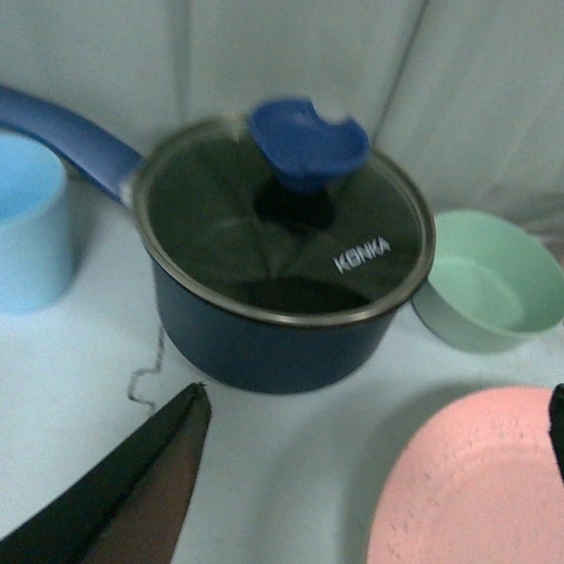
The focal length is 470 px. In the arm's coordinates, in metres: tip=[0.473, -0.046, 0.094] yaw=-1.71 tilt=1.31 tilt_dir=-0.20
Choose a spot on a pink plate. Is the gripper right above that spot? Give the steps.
Pink plate: pixel (474, 492)
Where the gripper would land: below the image
Gap right in the image: about 0.115 m
Gap up in the image: about 0.047 m
Image right, in the arm's axes = (cos(yaw), sin(yaw)) = (cos(-1.71), sin(-1.71)) = (-0.139, -0.990)
Image up, in the arm's axes = (-sin(yaw), cos(yaw)) = (0.990, -0.139)
Move = gap right * image right + gap up * image up = 0.115 * (-0.139, -0.990) + 0.047 * (0.990, -0.139) = (0.031, -0.120) m
Target = tip + move = (0.473, -0.046) + (0.031, -0.120) = (0.504, -0.166) m
Distance to move = sqrt(0.031^2 + (-0.120)^2) = 0.124 m
Lined up (within 0.02 m)? 0.124 >= 0.02, so no
